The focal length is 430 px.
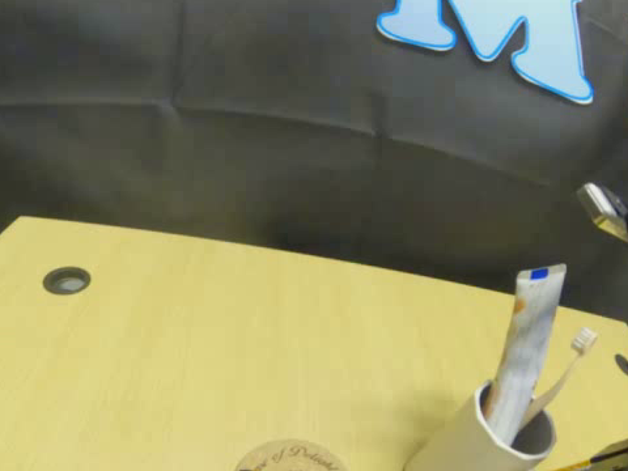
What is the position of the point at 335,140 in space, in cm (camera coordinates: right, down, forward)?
(4.3, -17.2, 66.2)

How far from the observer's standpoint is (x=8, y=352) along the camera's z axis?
0.274 meters

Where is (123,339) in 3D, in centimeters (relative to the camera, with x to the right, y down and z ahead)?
(-17.3, 10.9, 34.0)

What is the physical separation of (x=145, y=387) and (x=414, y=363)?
28.8 cm

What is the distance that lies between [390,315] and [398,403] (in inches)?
6.18

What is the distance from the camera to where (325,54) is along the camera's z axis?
0.606 m

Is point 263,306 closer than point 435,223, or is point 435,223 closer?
point 263,306

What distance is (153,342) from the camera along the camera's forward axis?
349 millimetres

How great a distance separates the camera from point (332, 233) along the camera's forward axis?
2.374ft

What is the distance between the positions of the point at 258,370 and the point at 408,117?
20.20 inches

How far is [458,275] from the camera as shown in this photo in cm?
77.4

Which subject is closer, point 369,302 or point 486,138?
point 369,302

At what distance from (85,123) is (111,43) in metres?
0.164

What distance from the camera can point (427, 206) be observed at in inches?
28.24

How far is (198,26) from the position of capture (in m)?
0.561

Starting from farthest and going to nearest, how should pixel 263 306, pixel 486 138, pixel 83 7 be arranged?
pixel 486 138 → pixel 83 7 → pixel 263 306

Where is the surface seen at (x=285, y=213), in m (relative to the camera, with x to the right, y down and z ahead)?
(-0.046, -0.041, 0.700)

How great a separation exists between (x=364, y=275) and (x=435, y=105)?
1.121ft

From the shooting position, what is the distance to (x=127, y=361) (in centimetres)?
31.5

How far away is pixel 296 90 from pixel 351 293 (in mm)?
357

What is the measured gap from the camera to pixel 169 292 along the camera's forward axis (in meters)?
0.430

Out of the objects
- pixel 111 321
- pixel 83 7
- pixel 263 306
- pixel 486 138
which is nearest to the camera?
pixel 111 321
